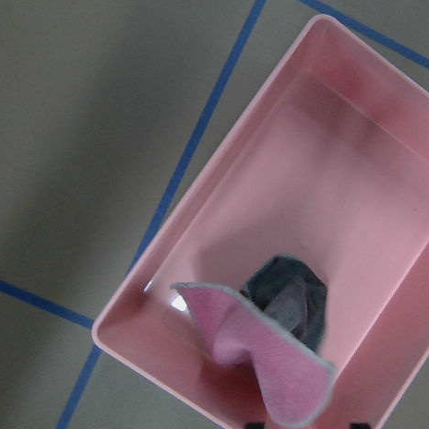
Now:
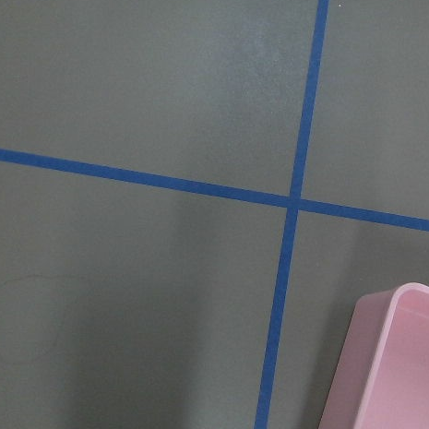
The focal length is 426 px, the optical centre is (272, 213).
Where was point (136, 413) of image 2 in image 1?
[105, 104]
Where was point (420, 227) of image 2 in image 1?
[362, 33]
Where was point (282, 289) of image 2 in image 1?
[239, 48]
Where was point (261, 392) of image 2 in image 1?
[203, 118]
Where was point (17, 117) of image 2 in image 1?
out of view
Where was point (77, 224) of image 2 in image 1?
out of view
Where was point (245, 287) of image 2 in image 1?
[211, 37]
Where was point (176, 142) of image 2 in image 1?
out of view
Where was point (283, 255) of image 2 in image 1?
[247, 22]
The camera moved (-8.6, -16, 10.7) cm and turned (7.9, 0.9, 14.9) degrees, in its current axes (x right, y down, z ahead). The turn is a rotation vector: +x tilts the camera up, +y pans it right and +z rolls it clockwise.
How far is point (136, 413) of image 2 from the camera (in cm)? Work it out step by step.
Same point in image 1: (105, 104)
Lens distortion: small
With the camera's turn undone = (105, 104) rotated by (-7.9, -0.9, -14.9) degrees = (86, 210)
Disparity in y = 210 - 413 = -203 px
Pixels from centre = 210 - 213 = -3 px
Depth = (focal length × move down - pixels from centre × move ahead) / disparity = (426 × (-16) - (-3) × 10.7) / (-203) = (-6816 - (-32.1)) / (-203) = -6783.9 / (-203) = 33.4 cm
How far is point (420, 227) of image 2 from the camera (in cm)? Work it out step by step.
Same point in image 1: (362, 33)
Lens distortion: small
With the camera's turn undone = (362, 33) rotated by (-7.9, -0.9, -14.9) degrees = (311, 84)
Disparity in y = 84 - 227 = -143 px
Pixels from centre = 84 - 213 = -129 px
Depth = (focal length × move down - pixels from centre × move ahead) / disparity = (426 × (-16) - (-129) × 10.7) / (-143) = (-6816 - (-1380.3)) / (-143) = -5435.7 / (-143) = 38.0 cm
